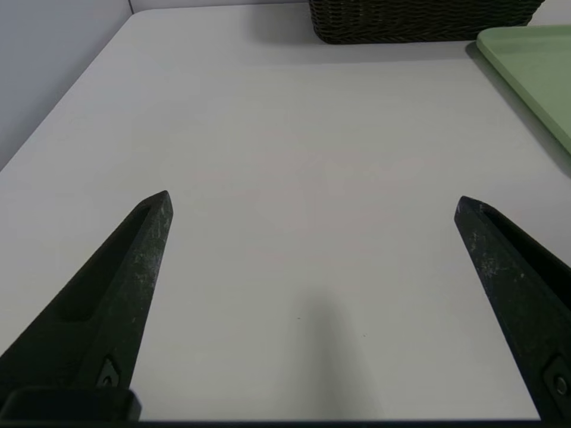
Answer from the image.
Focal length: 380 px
The z-distance from the camera to the spot at <287, 99> is 354 millimetres.
The depth of the spot at <384, 128> exceeds that of the spot at <534, 203> by 68 millimetres.
The direct distance between the spot at <287, 99> and the spot at <102, 362> works out to 315 millimetres.
In this photo, of the spot at <102, 362> and the spot at <174, 181>, the more distant one is the spot at <174, 181>.
As the crow flies, the spot at <534, 203> to the spot at <384, 128> is 122 millimetres.
The camera sees the spot at <180, 221> at a depth of 248 millimetres.
The spot at <322, 260> lies at a distance from the spot at <174, 181> of about 126 millimetres.
